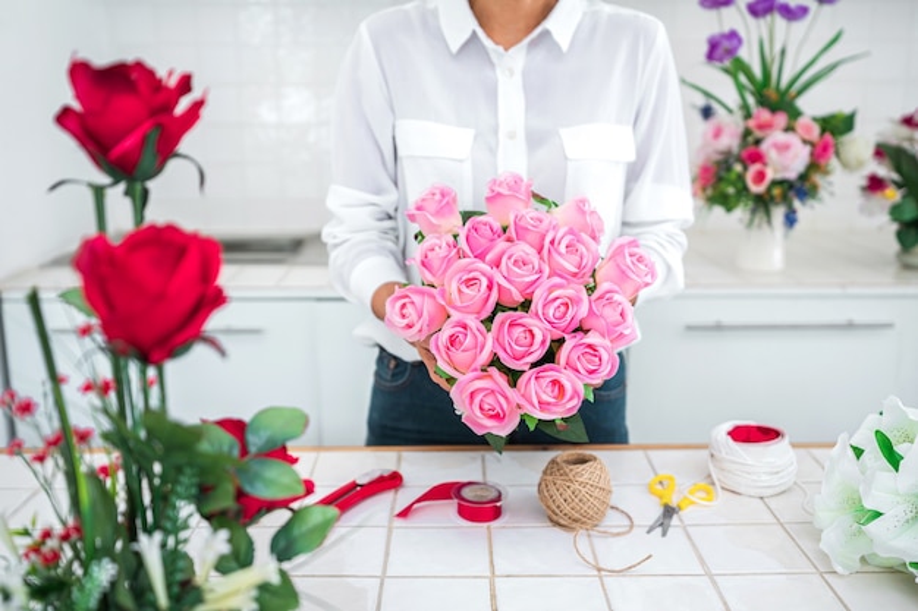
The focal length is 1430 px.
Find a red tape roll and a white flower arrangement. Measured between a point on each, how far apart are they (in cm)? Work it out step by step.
Red tape roll: pixel (465, 500), depth ≈ 187.6 cm
White flower arrangement: pixel (873, 494), depth ≈ 167.6 cm
Offset across the image ≈ 47.8 cm
Depth offset = 187.6 - 167.6 = 20.0 cm
Straight-line distance = sqrt(offset across the image^2 + depth offset^2) = sqrt(47.8^2 + 20.0^2) = 51.8 cm
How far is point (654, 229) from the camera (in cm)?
228.7
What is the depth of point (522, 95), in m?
2.251
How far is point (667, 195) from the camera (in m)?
2.276
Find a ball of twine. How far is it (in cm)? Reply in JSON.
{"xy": [575, 490], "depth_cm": 181.0}
